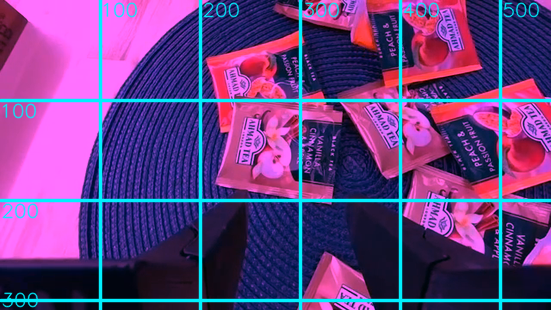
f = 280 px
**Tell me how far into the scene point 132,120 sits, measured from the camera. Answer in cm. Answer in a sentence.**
The range from the camera to point 132,120 is 21.1 cm.

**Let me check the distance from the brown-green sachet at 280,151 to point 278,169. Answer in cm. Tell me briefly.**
Straight-line distance, the brown-green sachet at 280,151 to point 278,169: 1.2 cm.

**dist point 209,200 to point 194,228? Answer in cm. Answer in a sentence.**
A string stretched from point 209,200 to point 194,228 would measure 11.5 cm.

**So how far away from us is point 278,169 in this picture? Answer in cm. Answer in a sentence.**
Measured from the camera, point 278,169 is 18.3 cm away.

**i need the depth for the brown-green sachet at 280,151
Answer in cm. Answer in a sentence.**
Measured from the camera, the brown-green sachet at 280,151 is 18.6 cm away.

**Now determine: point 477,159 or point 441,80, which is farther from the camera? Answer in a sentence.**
In terms of distance to the camera, between point 477,159 and point 441,80 the larger belongs to point 441,80.

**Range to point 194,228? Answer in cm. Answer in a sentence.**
In camera coordinates, point 194,228 has a depth of 7.2 cm.

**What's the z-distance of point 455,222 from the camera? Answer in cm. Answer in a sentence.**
Point 455,222 has a depth from the camera of 16.0 cm.

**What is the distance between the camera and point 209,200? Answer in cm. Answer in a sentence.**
In camera coordinates, point 209,200 has a depth of 18.4 cm.

